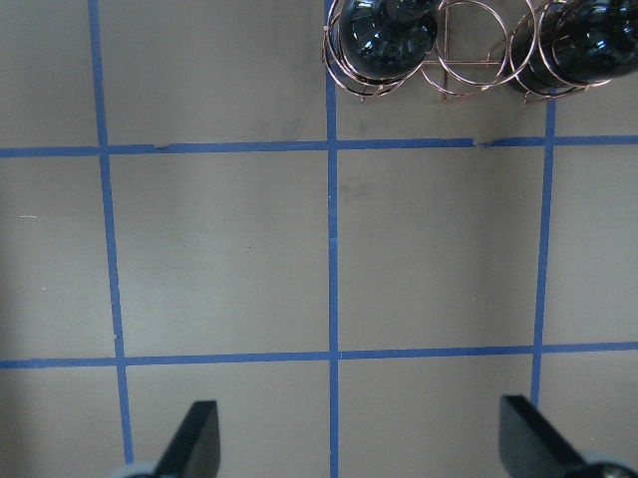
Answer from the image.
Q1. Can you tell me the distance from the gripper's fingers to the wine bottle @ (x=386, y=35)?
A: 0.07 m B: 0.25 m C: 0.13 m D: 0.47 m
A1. B: 0.25 m

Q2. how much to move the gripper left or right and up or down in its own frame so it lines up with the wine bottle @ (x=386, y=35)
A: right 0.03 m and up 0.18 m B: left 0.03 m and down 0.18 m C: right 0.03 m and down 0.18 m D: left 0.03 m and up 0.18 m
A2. A: right 0.03 m and up 0.18 m

